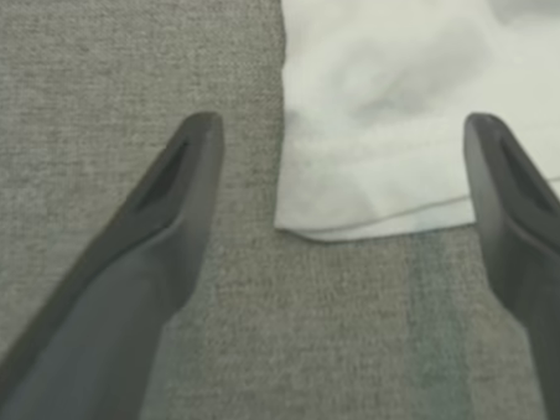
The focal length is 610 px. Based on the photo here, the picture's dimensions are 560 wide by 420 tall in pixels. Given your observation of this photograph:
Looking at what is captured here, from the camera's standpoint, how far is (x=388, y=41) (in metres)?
0.125

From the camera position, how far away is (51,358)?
0.069 meters

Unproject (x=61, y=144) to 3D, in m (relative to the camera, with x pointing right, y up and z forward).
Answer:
(-0.043, 0.013, 0.122)

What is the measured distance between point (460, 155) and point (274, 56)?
0.047 m

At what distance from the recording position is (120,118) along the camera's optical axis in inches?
4.95

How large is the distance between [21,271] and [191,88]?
0.048 m

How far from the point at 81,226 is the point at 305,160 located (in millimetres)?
44

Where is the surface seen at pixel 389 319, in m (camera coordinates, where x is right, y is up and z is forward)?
(0.021, -0.021, 0.121)

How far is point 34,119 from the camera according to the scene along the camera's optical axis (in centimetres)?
12.3

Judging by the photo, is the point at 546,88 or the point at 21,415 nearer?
the point at 21,415

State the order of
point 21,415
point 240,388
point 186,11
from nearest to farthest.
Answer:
point 21,415 → point 240,388 → point 186,11

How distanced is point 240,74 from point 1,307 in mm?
64

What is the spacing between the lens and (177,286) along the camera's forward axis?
8.7 cm

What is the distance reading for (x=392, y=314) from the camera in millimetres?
121

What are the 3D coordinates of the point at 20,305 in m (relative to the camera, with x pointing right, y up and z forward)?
(-0.046, -0.016, 0.113)

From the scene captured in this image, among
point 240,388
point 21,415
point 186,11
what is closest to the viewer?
point 21,415

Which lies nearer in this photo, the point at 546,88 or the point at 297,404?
the point at 297,404

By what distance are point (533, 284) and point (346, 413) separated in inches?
1.99

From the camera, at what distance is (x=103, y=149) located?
0.404 ft

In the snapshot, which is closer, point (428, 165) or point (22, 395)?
point (22, 395)

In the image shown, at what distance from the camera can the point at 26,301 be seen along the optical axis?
11.4cm

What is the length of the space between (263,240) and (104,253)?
4.6 cm

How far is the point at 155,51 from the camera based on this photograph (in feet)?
0.433
